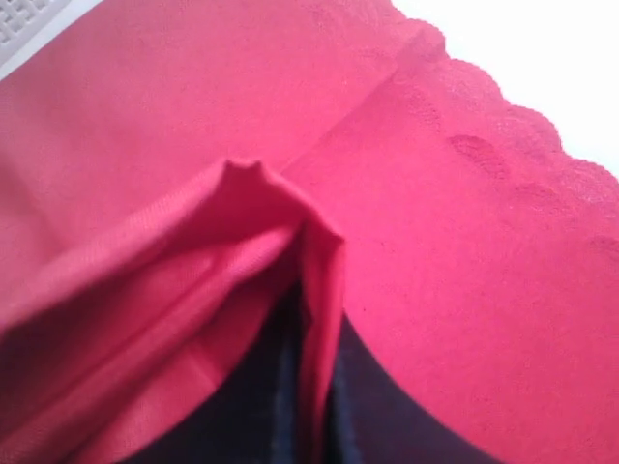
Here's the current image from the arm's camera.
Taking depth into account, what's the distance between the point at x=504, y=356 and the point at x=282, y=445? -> ~159 millimetres
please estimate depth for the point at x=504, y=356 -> ~196 millimetres
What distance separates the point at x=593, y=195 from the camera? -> ~211 millimetres
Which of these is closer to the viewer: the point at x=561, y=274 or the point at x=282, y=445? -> The point at x=282, y=445
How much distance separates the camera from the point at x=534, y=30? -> ~235 millimetres
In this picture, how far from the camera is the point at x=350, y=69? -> ~235 millimetres
